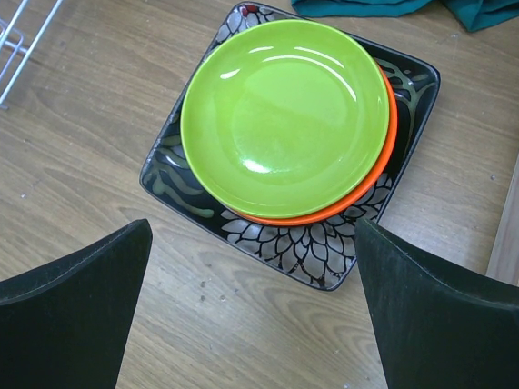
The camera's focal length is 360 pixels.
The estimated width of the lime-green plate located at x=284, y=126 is 149 millimeters.
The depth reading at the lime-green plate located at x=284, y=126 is 266 millimeters.
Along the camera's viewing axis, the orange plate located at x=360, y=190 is 234 millimeters out.
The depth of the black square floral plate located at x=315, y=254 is 271 millimeters.
